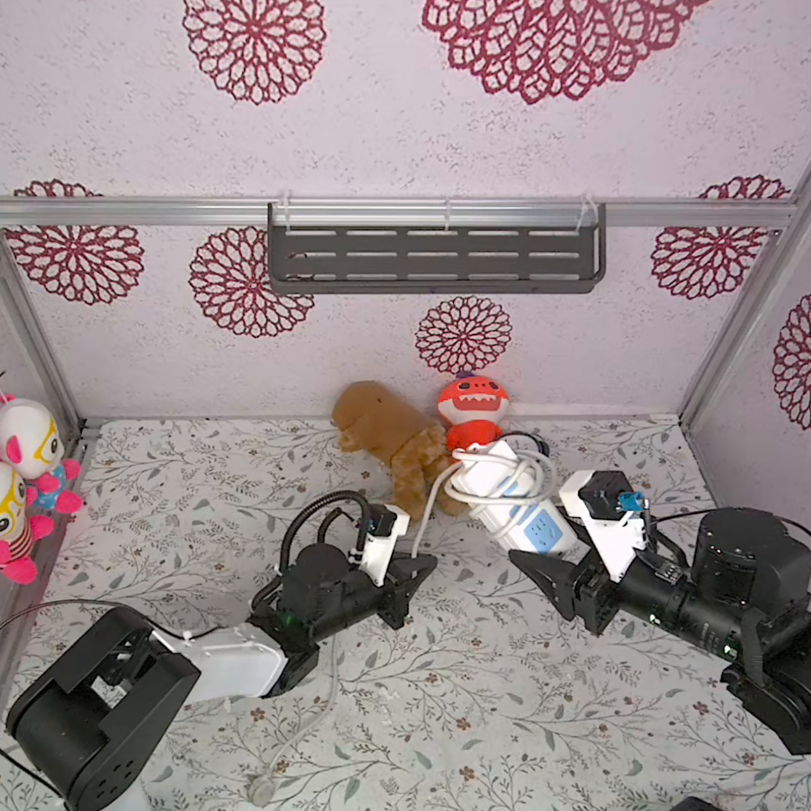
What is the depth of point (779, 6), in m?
0.773
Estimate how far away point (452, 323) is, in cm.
113.1
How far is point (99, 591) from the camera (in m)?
1.005
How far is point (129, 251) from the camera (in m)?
1.008
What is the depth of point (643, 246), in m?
1.021
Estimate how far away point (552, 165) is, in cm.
91.8
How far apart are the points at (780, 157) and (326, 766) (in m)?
1.044
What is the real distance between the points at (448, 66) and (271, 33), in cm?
22.3
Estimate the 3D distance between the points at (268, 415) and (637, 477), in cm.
68.7
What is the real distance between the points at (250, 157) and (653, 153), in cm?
56.2
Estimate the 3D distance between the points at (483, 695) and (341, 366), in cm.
62.5
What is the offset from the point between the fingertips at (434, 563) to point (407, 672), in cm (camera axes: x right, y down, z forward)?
-2.9, 16.5, 7.4
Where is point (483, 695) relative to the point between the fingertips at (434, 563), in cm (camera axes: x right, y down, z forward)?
7.5, 19.1, 5.5
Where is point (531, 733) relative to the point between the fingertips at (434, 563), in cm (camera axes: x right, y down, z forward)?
13.5, 23.2, 2.5
